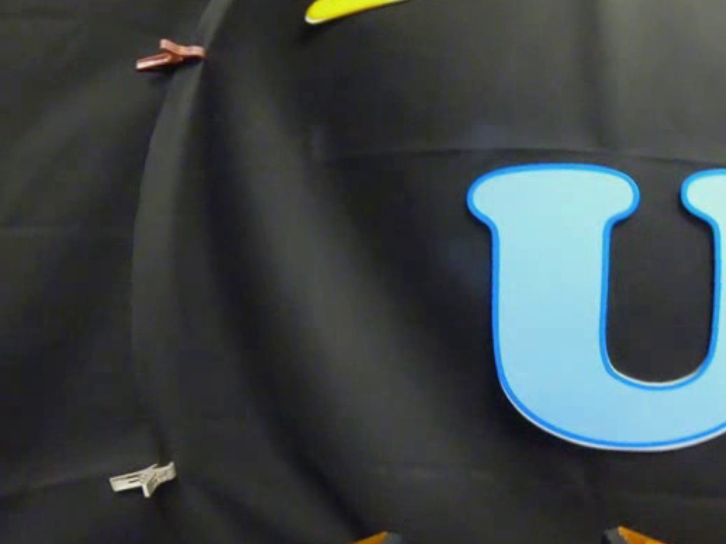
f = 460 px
Identify whichever of point (x=704, y=368) and point (x=519, y=335) lies farther from the camera.
(a) point (x=519, y=335)
(b) point (x=704, y=368)

a

Identify whichever of point (x=483, y=179) and point (x=234, y=169) lies farther from the camera.
(a) point (x=234, y=169)
(b) point (x=483, y=179)

a

Identify whichever of point (x=559, y=333) and point (x=215, y=196) lies farther from the camera.
(a) point (x=559, y=333)
(b) point (x=215, y=196)

b

Depth of point (x=477, y=433) from the viewer?
(a) 41.9 centimetres
(b) 78.3 centimetres

a

Length of the straight line joining point (x=519, y=335) and point (x=559, y=333)?
(a) 2.0 centimetres
(b) 7.6 centimetres
(c) 1.0 centimetres
(d) 3.9 centimetres

d

Could you work out the distance between point (x=234, y=169) and point (x=215, y=196)?
(a) 12.7 centimetres
(b) 20.2 centimetres
(c) 8.0 centimetres
(d) 5.0 centimetres

d

What's the straight distance from point (x=477, y=433) over to point (x=704, y=368)?
(a) 24.0 centimetres
(b) 10.9 centimetres
(c) 52.6 centimetres

a

